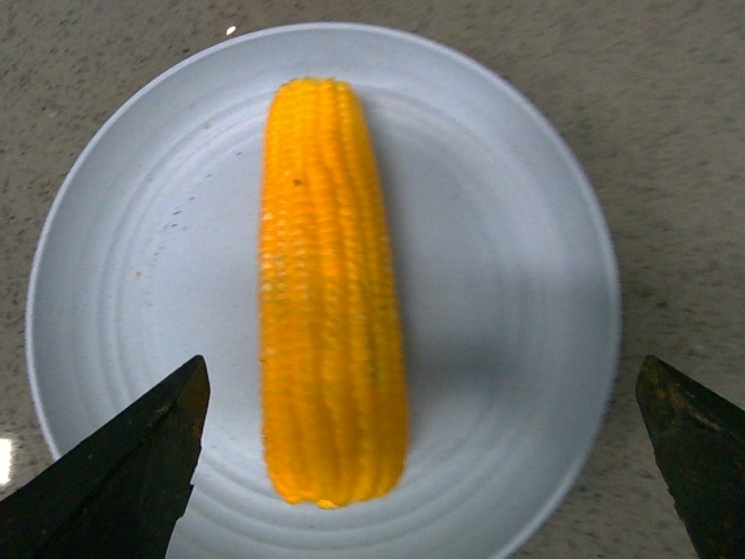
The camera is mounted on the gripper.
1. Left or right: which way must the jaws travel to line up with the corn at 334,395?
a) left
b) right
a) left
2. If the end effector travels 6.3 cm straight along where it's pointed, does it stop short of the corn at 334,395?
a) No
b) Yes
a) No
